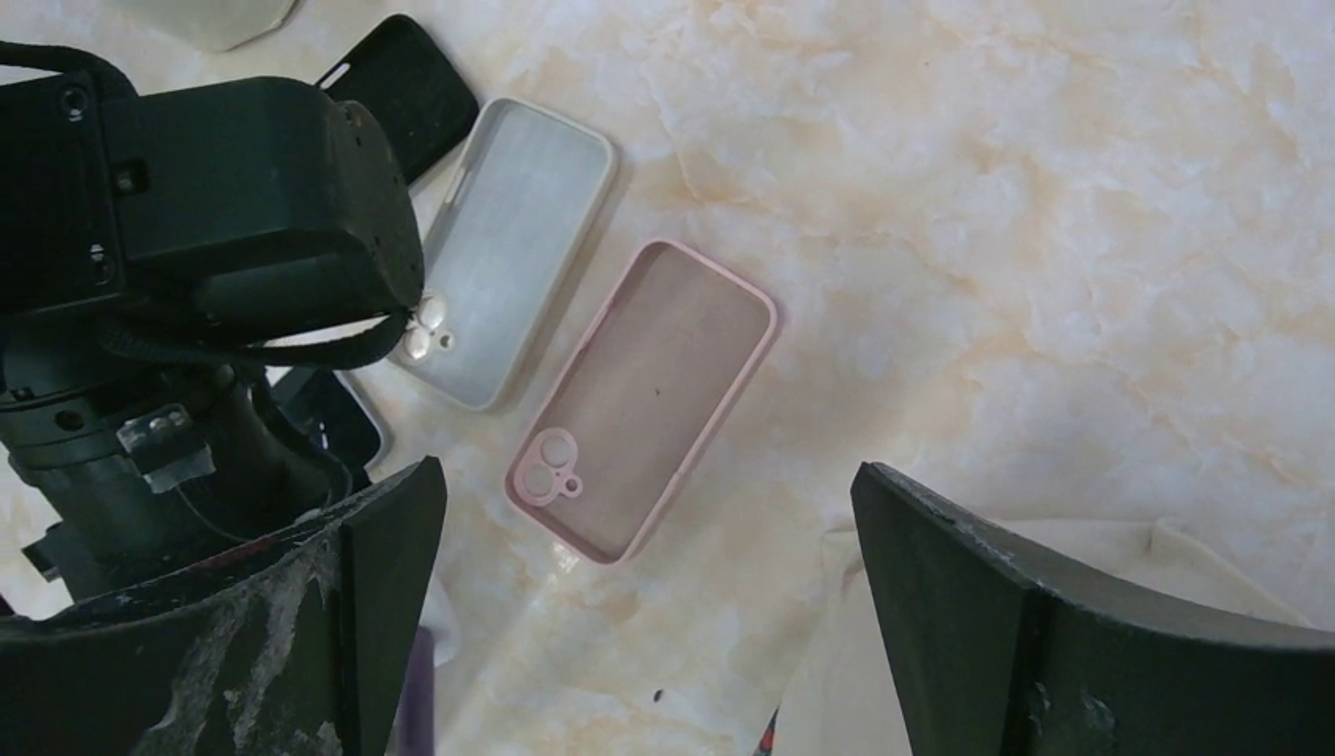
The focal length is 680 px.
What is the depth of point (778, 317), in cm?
32.0
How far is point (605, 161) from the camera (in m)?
0.34
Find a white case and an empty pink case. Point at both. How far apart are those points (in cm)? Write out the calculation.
White case: at (510, 237), depth ≈ 34.8 cm
Empty pink case: at (654, 380), depth ≈ 33.2 cm
Offset in the image plane ≈ 10.4 cm
Depth offset = 34.8 - 33.2 = 1.6 cm
Straight-line distance = sqrt(offset in the image plane^2 + depth offset^2) = sqrt(10.4^2 + 1.6^2) = 10.5 cm
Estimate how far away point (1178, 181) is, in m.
0.29
